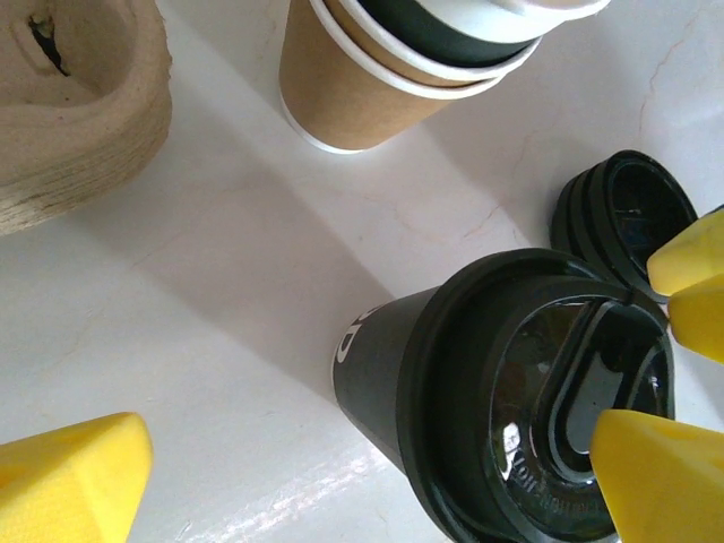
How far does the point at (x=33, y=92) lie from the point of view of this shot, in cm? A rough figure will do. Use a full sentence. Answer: From the lens, the point at (x=33, y=92) is about 14 cm away.
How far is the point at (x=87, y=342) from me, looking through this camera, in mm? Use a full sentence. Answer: Looking through the camera, the point at (x=87, y=342) is about 178 mm away.
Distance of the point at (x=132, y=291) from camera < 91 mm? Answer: no
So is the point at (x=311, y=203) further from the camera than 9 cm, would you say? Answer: yes
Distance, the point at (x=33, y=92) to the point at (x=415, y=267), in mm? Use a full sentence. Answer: A string stretched from the point at (x=33, y=92) to the point at (x=415, y=267) would measure 175 mm.
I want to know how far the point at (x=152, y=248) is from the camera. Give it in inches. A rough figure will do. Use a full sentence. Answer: The point at (x=152, y=248) lies at roughly 8 in from the camera.
